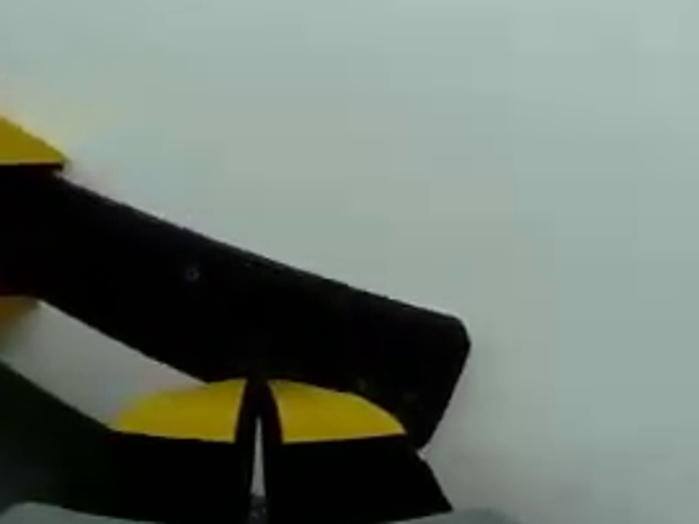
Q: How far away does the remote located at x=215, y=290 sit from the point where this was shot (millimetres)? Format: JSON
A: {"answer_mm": 136}
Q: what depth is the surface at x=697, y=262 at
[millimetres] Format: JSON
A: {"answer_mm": 126}
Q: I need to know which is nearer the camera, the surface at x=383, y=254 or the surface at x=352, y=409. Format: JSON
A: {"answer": "surface at x=352, y=409"}
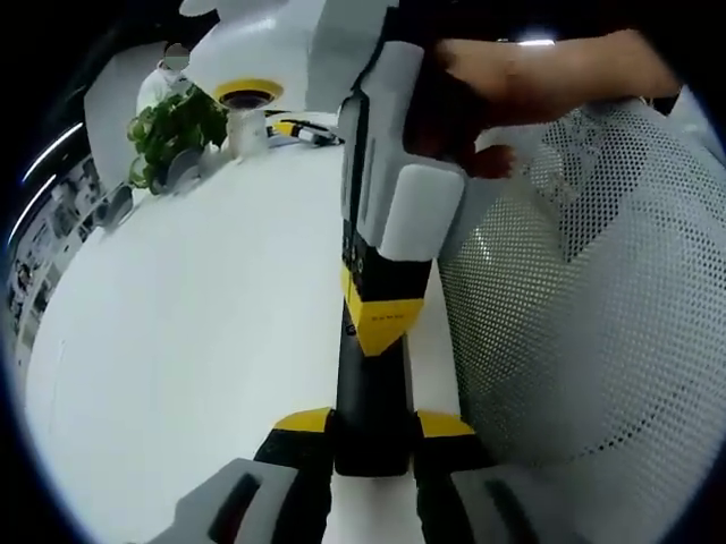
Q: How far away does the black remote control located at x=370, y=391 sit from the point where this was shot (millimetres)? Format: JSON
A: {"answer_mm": 121}
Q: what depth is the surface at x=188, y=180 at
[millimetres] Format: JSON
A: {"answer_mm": 366}
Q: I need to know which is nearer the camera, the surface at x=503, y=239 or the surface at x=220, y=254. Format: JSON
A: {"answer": "surface at x=503, y=239"}
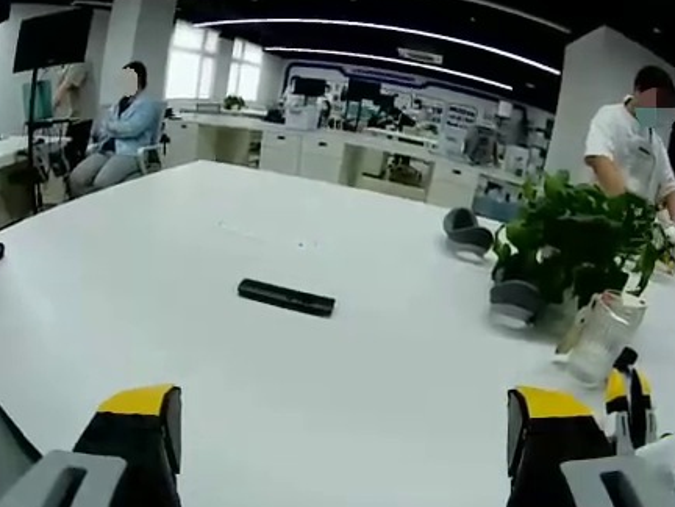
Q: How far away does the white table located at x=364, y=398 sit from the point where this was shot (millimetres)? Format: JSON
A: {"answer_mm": 349}
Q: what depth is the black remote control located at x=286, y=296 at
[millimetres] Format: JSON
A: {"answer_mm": 495}
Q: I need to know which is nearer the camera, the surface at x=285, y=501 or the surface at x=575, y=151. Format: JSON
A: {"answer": "surface at x=285, y=501"}
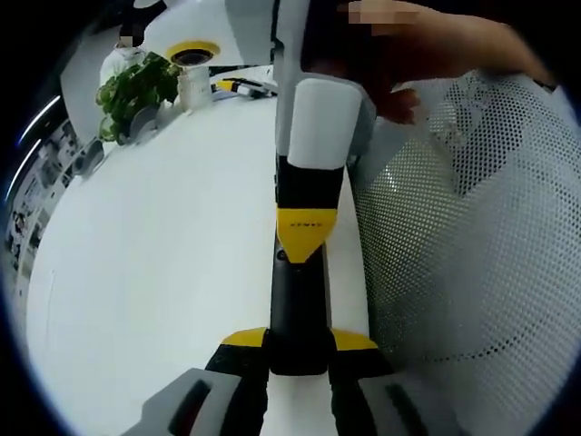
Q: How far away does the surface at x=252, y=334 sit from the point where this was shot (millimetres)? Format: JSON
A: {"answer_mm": 89}
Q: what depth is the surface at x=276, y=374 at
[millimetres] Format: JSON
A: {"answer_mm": 102}
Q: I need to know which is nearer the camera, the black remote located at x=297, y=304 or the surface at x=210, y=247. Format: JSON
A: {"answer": "black remote located at x=297, y=304"}
